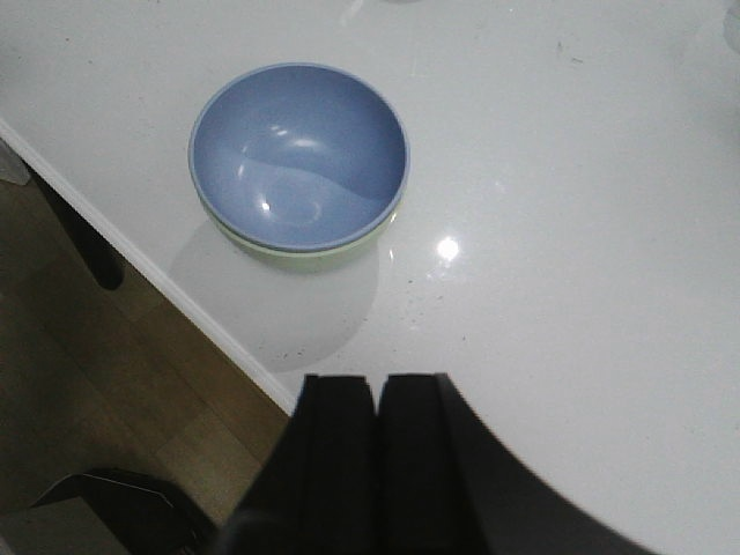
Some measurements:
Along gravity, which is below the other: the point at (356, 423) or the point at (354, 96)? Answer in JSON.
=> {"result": "point at (354, 96)"}
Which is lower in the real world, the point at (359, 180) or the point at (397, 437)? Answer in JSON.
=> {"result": "point at (359, 180)"}
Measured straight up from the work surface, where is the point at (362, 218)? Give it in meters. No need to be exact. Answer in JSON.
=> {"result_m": 0.03}
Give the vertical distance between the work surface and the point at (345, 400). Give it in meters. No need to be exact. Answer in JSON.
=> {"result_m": 0.24}
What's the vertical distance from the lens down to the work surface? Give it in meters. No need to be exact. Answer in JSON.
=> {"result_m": 0.34}
